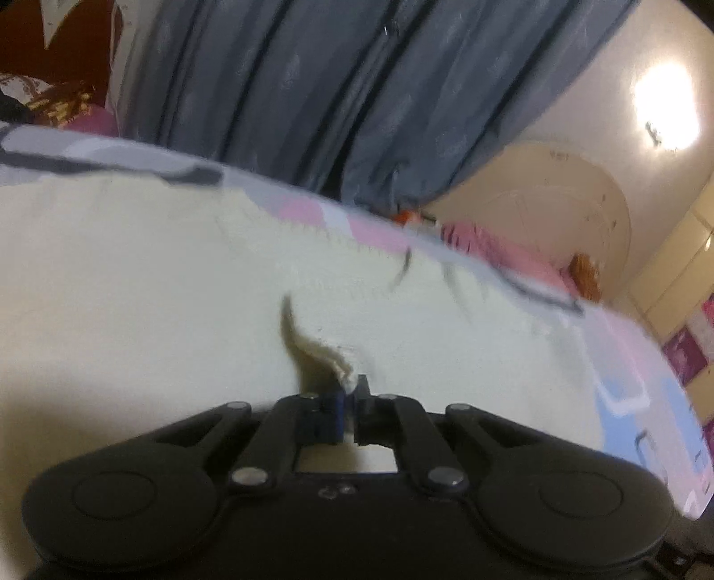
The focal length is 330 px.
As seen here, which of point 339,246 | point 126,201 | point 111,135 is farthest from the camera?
point 111,135

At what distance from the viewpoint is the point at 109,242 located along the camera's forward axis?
0.14m

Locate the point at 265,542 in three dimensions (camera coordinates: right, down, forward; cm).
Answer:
(-1.4, 3.9, 4.2)

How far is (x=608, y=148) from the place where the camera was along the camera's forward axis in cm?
107.7

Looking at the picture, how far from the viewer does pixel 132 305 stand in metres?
0.12

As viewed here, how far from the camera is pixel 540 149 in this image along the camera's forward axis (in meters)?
1.08

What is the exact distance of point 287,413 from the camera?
9.4 cm

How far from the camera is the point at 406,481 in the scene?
60 millimetres

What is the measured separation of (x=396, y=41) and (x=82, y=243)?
1.02m

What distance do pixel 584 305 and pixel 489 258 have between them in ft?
2.71

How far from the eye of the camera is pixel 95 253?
0.416 feet

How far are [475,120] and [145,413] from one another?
117.4 centimetres

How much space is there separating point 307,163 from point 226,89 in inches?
14.59

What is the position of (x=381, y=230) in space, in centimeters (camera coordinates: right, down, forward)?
(2.6, -6.1, 27.2)

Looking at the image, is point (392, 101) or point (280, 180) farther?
point (280, 180)

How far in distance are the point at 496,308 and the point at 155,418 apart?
0.897 ft

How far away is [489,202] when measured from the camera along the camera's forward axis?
1.25 metres

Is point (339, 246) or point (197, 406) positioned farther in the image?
point (339, 246)

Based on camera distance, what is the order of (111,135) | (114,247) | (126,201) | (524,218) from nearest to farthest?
(114,247), (126,201), (111,135), (524,218)

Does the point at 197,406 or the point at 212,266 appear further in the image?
the point at 212,266

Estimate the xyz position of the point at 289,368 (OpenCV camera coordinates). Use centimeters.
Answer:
(-2.7, 2.8, 14.4)

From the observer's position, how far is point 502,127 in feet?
3.00

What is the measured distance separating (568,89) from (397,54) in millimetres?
727
